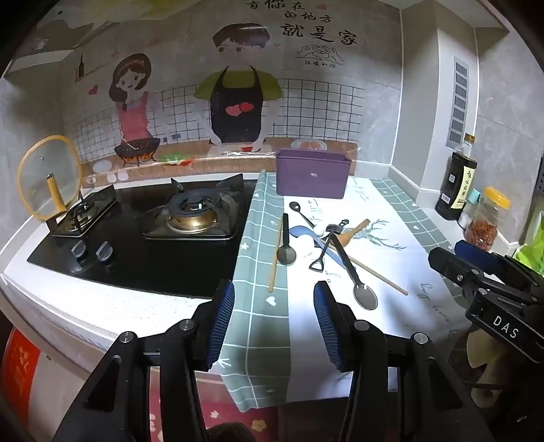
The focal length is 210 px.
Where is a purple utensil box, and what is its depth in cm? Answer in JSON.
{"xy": [312, 173], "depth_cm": 49.6}
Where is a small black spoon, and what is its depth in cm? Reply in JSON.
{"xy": [301, 213], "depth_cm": 46.6}
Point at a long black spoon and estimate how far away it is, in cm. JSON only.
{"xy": [354, 275], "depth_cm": 31.2}
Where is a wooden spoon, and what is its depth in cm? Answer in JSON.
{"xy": [352, 231], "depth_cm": 40.6}
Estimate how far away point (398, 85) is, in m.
0.482
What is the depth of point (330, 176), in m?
0.497
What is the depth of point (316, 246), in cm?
37.0
